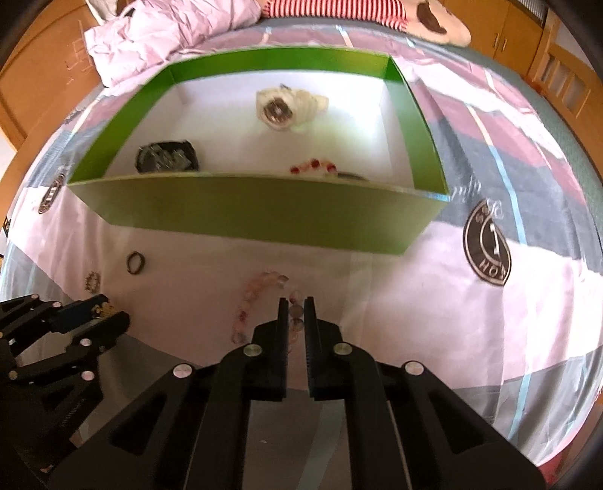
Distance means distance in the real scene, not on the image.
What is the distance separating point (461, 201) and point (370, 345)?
15.7 centimetres

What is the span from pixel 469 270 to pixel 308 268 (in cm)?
13.3

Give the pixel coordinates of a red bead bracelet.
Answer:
(313,165)

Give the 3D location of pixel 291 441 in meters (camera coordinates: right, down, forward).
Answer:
(-0.004, 0.125, 0.110)

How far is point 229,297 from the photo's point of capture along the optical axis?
5.98 inches

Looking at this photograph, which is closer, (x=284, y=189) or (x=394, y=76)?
(x=284, y=189)

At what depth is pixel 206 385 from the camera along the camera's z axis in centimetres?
6.3

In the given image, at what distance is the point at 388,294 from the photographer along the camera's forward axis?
5.85 inches

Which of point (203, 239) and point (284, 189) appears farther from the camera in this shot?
point (203, 239)

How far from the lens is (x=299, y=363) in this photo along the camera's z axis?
0.436 ft

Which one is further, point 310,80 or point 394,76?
point 310,80

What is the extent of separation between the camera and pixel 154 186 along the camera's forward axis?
0.378 ft

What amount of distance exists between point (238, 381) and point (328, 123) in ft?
0.795

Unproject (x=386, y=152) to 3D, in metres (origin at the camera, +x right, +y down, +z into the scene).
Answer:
(0.087, -0.092, 0.203)

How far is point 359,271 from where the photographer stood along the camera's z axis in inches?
6.15

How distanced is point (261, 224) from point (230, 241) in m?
0.038

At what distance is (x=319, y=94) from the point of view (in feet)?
0.783

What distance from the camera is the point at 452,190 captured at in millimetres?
182
